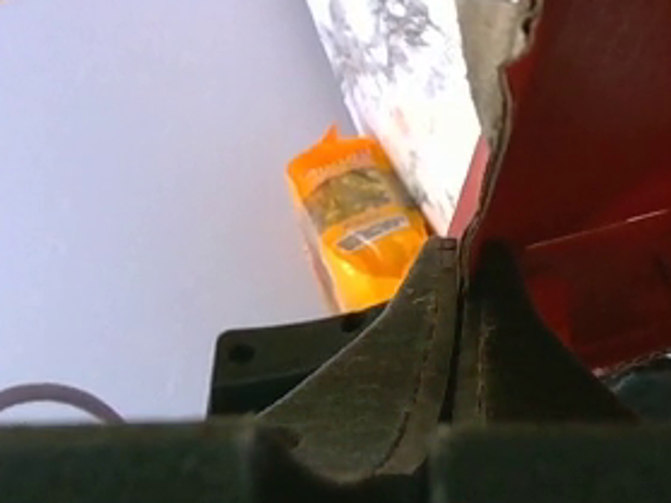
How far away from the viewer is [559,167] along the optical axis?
0.505ft

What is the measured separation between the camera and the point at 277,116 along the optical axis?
2.673ft

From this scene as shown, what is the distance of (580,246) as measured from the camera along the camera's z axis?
196 millimetres

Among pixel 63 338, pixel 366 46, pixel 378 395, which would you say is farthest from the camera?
pixel 63 338

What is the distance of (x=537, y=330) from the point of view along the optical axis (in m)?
0.10

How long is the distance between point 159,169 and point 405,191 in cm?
24.4

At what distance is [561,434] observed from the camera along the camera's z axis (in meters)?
0.03

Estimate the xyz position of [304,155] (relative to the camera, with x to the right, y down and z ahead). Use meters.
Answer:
(-0.022, -0.071, 0.701)

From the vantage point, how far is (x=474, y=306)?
0.11 metres

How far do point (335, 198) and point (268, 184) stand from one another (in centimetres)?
16.6

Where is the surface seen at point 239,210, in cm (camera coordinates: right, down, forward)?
(-7.7, -3.5, 80.9)

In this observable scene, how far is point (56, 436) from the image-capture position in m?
0.04

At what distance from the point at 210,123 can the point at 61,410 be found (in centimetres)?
25.0

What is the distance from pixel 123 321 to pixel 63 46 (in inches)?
9.00

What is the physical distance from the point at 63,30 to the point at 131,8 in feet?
0.18

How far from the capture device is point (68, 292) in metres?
0.80

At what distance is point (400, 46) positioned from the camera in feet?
1.68

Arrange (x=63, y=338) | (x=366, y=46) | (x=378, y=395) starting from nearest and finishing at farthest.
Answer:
(x=378, y=395) → (x=366, y=46) → (x=63, y=338)

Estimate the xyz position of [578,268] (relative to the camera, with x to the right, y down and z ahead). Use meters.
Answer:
(0.051, 0.004, 0.197)

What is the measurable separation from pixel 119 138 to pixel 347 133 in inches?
7.25

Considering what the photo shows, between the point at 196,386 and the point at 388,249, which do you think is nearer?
the point at 388,249

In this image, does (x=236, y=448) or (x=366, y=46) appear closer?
(x=236, y=448)
